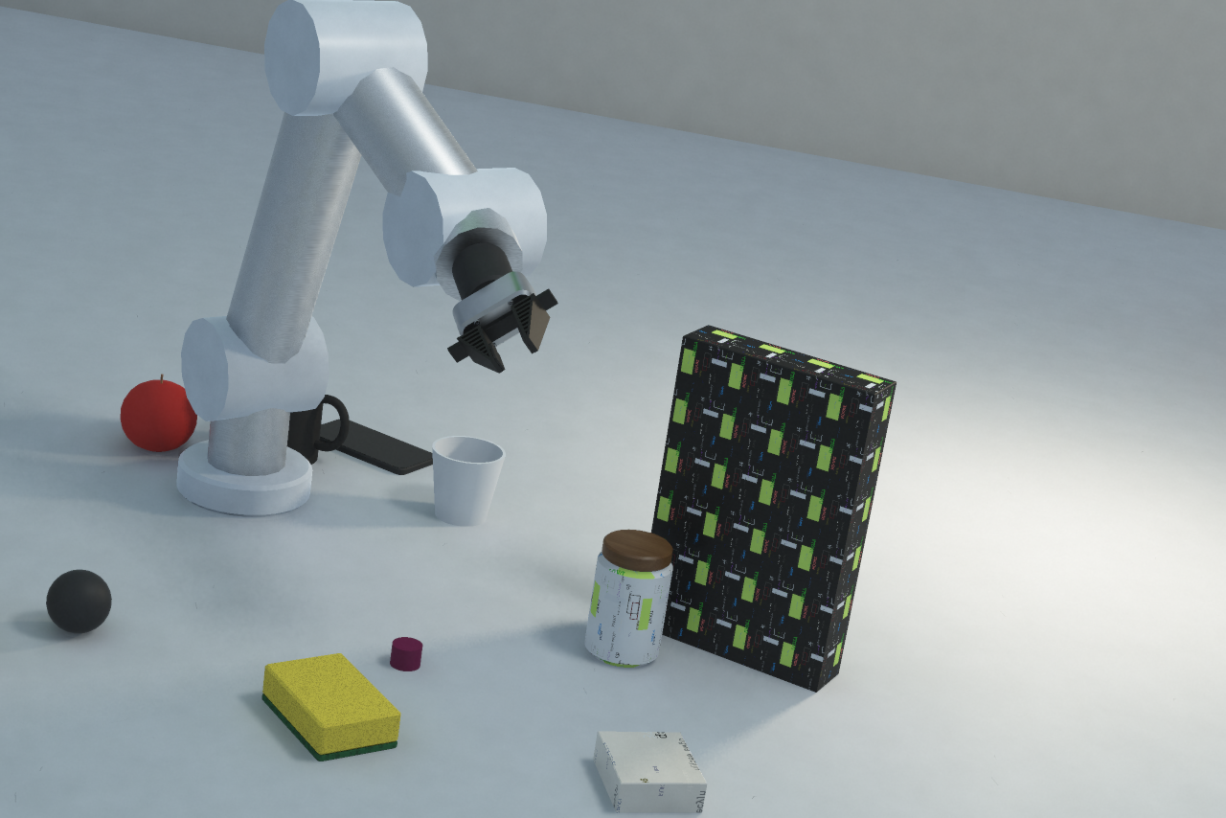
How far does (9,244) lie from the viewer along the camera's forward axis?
293.6 centimetres

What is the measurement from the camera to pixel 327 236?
2084 millimetres

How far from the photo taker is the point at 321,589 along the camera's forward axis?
205.7 cm

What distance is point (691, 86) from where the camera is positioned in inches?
166.51

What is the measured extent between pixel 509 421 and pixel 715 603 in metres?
0.60

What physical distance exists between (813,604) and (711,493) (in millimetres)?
141

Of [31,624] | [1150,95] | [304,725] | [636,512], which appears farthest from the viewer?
[1150,95]

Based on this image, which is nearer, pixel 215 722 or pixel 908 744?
pixel 215 722

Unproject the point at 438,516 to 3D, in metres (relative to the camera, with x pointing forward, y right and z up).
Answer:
(2.258, -0.185, -0.114)

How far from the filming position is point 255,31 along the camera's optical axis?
4.37 meters

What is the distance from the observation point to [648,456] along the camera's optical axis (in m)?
2.52

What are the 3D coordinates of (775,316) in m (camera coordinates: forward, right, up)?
(3.138, 0.239, 0.136)

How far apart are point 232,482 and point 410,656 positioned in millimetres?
367

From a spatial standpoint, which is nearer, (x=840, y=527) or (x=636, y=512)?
(x=840, y=527)

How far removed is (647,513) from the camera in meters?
2.35

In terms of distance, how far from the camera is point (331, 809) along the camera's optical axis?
1.69 meters

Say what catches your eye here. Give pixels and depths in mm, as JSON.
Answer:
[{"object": "sponge", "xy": [330, 707], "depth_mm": 1771}, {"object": "jar", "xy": [629, 599], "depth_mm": 1963}]

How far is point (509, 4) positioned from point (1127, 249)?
1311 millimetres
